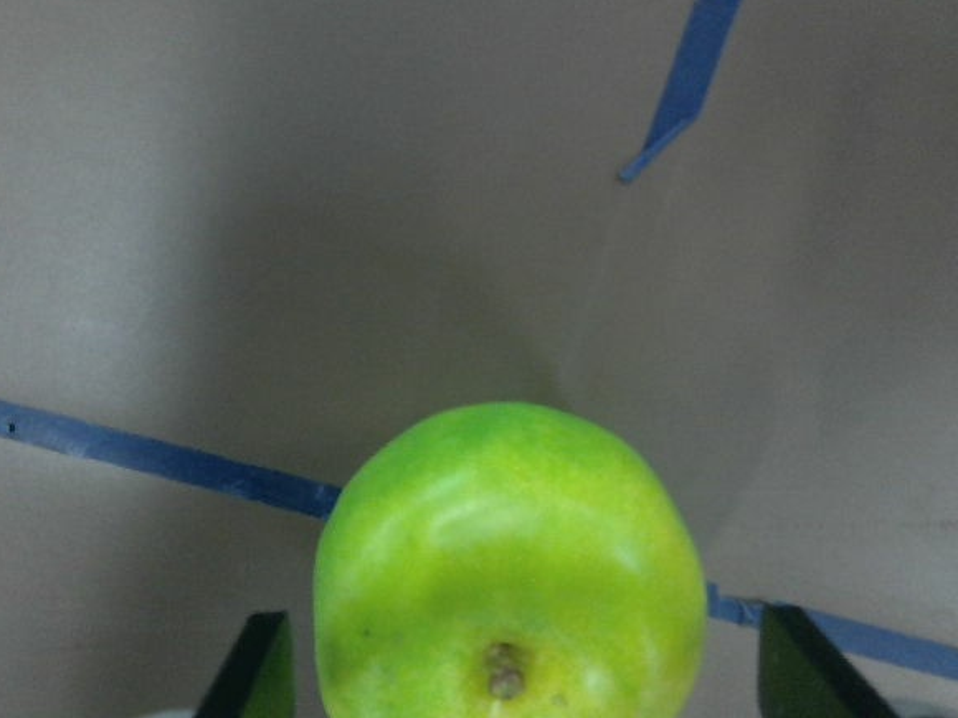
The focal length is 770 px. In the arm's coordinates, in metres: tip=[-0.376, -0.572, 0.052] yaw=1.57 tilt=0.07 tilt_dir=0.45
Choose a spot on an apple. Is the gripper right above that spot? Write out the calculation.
Apple: pixel (509, 580)
Spot straight below the gripper: (519, 625)
Gap right in the picture ~ -0.004 m
Gap up in the picture ~ 0.021 m
Picture right, in the arm's axes = (cos(yaw), sin(yaw)) = (cos(1.57), sin(1.57)) = (0.001, 1.000)
Picture up, in the arm's axes = (-sin(yaw), cos(yaw)) = (-1.000, 0.001)
Move = gap right * picture right + gap up * picture up = -0.004 * (0.001, 1.000) + 0.021 * (-1.000, 0.001) = (-0.021, -0.004) m
Target = tip + move = (-0.376, -0.572) + (-0.021, -0.004) = (-0.397, -0.576) m
Distance to move = sqrt((-0.021)**2 + (-0.004)**2) = 0.021 m
Lined up (within 0.02 m)? 0.021 >= 0.02, so no
